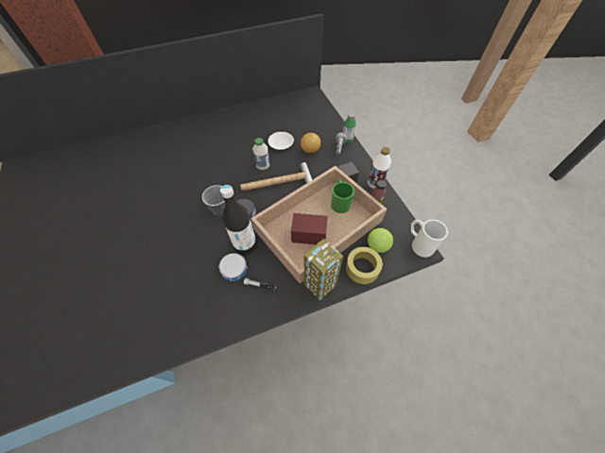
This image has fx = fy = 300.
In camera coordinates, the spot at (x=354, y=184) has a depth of 107 cm.
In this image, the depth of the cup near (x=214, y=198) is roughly 109 cm.
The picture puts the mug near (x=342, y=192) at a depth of 110 cm.
